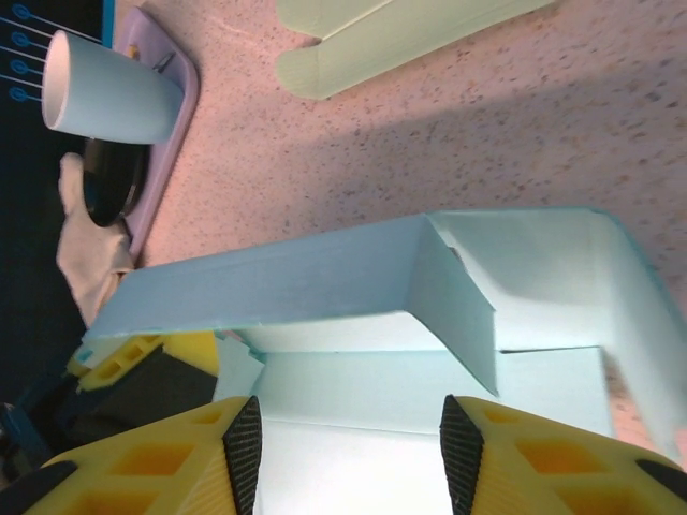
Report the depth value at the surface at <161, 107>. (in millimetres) 393 millimetres
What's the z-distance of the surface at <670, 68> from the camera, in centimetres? 16.0 centimetres
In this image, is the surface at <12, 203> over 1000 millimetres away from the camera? No
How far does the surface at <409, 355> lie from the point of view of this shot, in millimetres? 220 millimetres
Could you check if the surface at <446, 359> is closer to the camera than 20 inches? Yes
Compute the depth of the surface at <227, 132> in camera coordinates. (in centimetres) 37.0 centimetres
